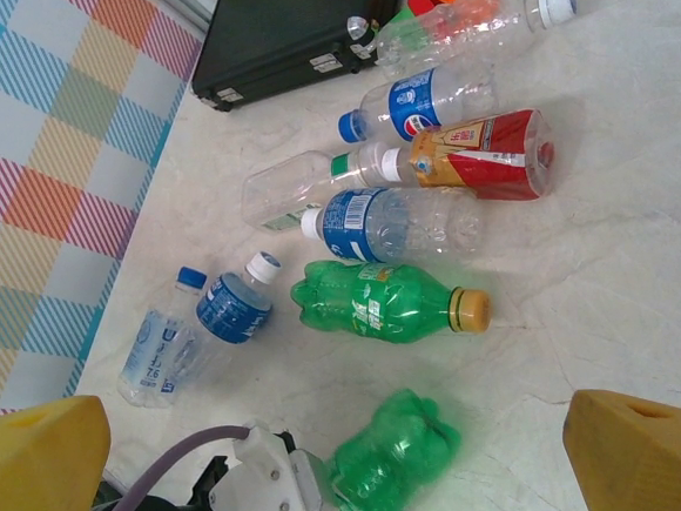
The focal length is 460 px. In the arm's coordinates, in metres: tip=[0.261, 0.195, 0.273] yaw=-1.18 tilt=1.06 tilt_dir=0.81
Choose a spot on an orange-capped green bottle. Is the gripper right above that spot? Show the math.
Orange-capped green bottle: pixel (386, 302)
Going straight down, the gripper lands at: (585, 452)
Error right in the image ≈ -0.099 m
Error up in the image ≈ 0.103 m
Image right, in the arm's axes = (cos(yaw), sin(yaw)) = (cos(-1.18), sin(-1.18)) = (0.381, -0.925)
Image up, in the arm's axes = (-sin(yaw), cos(yaw)) = (0.925, 0.381)
Move = error right · image right + error up · image up = -0.099 · (0.381, -0.925) + 0.103 · (0.925, 0.381) = (0.058, 0.131) m
Target = tip + move = (0.261, 0.195) + (0.058, 0.131) = (0.319, 0.326) m
Length of the move = √(0.058² + 0.131²) = 0.143 m
Lined up (within 0.02 m)? 0.143 ≥ 0.02, so no
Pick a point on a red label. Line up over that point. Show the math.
Red label: pixel (480, 155)
Going straight down, the gripper lands at: (585, 452)
Error right in the image ≈ -0.012 m
Error up in the image ≈ 0.191 m
Image right, in the arm's axes = (cos(yaw), sin(yaw)) = (cos(-1.18), sin(-1.18)) = (0.381, -0.925)
Image up, in the arm's axes = (-sin(yaw), cos(yaw)) = (0.925, 0.381)
Move = error right · image right + error up · image up = -0.012 · (0.381, -0.925) + 0.191 · (0.925, 0.381) = (0.172, 0.084) m
Target = tip + move = (0.261, 0.195) + (0.172, 0.084) = (0.433, 0.279) m
Length of the move = √(0.172² + 0.084²) = 0.191 m
Lined up before moving (within 0.02 m)? 0.191 ≥ 0.02, so no
